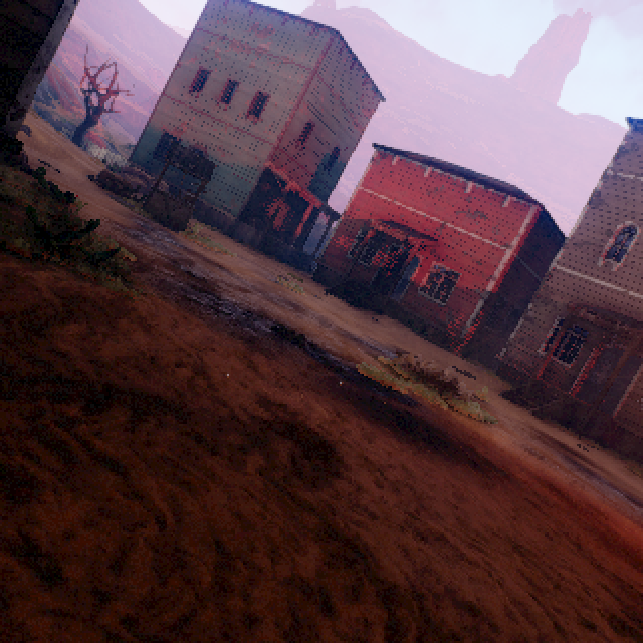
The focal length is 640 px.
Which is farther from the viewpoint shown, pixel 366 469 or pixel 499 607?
pixel 366 469

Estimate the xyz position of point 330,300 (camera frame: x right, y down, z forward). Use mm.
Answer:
(209, -804, 23202)

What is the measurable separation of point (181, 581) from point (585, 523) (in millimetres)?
7327

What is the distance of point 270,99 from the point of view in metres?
31.3

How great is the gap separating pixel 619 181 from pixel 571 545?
20.9 m

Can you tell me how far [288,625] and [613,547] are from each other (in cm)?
654

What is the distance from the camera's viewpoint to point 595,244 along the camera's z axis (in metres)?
24.6

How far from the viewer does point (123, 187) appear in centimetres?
2054

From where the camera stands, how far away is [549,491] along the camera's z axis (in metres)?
9.56

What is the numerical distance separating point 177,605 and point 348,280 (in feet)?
84.1

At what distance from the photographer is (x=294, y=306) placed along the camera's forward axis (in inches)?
588

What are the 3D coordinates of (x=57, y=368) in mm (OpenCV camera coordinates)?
(-1749, 307, 4092)

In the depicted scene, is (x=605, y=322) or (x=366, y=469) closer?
(x=366, y=469)

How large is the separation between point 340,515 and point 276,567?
1.24m

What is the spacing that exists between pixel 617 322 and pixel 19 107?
18989 millimetres

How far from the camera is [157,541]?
2900mm

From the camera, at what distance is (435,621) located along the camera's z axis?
369 centimetres

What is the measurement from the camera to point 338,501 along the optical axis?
461 cm

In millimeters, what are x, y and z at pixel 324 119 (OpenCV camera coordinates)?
(26, -10726, 33552)

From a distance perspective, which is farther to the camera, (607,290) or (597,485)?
(607,290)

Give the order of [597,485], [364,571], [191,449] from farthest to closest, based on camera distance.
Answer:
[597,485], [191,449], [364,571]

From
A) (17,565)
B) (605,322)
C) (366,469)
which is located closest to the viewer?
(17,565)

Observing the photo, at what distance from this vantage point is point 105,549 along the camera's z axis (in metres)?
2.59
